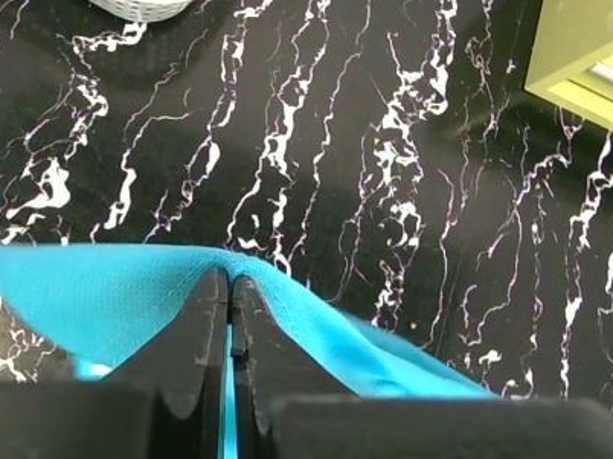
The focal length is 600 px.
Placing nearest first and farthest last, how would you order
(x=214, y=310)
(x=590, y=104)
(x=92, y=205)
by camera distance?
(x=214, y=310), (x=92, y=205), (x=590, y=104)

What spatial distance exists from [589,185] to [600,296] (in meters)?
0.11

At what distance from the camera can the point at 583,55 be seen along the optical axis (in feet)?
1.80

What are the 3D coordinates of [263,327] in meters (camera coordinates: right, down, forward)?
(-0.008, 0.017, 0.106)

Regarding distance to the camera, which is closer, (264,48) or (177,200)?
(177,200)

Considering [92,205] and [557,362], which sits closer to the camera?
[92,205]

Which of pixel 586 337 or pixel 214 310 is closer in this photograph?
pixel 214 310

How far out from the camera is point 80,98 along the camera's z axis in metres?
0.46

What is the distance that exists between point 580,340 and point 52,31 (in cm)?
54.9

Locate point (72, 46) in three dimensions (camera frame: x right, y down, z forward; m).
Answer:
(-0.191, -0.150, 0.464)

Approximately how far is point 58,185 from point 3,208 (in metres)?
0.04

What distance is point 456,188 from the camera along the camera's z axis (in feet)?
1.87

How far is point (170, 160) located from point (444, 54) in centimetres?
29.1

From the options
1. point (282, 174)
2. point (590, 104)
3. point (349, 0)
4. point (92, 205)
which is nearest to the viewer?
point (92, 205)

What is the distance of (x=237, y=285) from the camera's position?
13.5 centimetres

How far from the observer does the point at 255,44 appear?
52.1cm

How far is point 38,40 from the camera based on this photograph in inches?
17.91

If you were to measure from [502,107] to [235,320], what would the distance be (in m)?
0.55

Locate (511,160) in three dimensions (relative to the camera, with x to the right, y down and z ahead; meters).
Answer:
(0.196, -0.067, 0.596)

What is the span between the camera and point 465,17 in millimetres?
604

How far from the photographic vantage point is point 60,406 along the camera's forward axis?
0.108 feet

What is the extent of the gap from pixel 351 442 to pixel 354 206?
1.638 ft

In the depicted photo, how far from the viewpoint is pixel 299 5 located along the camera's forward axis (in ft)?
1.78
